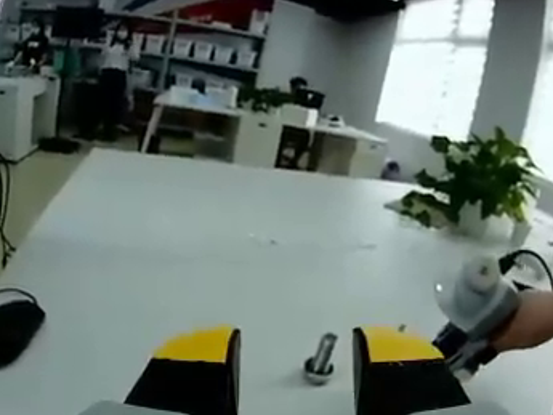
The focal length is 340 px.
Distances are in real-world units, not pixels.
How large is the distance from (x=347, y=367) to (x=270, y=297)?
0.170 meters

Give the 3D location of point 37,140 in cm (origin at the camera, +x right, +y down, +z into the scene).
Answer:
(-269.4, -68.5, 306.2)

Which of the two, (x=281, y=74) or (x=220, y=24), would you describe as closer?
(x=220, y=24)

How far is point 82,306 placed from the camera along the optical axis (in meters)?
0.387

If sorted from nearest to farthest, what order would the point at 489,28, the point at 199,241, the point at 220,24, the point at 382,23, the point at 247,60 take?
the point at 199,241
the point at 489,28
the point at 382,23
the point at 220,24
the point at 247,60

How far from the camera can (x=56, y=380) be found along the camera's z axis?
26.9 cm

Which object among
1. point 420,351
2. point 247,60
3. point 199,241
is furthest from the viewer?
point 247,60

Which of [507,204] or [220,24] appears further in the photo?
[220,24]

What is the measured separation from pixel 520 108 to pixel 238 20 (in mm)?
4380

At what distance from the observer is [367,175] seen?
346.5 centimetres

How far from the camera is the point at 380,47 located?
431.9 centimetres

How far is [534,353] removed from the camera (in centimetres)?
42.6

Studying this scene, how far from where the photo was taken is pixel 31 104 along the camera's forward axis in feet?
8.742

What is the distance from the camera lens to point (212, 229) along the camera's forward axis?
70.2 cm

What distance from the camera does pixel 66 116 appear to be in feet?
12.545

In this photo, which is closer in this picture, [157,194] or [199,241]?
[199,241]

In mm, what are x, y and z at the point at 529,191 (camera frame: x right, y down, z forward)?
(801, -34, 859)

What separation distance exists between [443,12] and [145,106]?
4248mm

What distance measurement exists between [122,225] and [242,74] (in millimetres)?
4935

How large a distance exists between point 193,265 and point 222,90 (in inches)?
122.62

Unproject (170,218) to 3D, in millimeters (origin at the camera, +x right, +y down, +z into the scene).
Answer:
(-227, 26, 706)

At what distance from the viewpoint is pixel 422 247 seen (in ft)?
2.692

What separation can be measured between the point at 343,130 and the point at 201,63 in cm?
275.5
